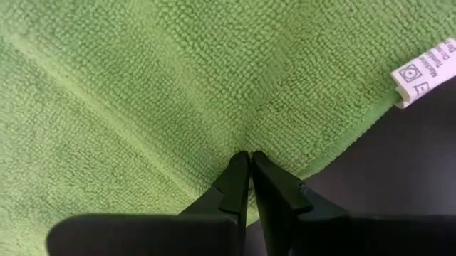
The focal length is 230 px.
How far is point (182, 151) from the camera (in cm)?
10.7
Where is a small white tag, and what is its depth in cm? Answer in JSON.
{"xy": [422, 71], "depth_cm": 8.3}
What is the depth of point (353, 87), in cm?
8.9
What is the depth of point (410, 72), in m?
0.084
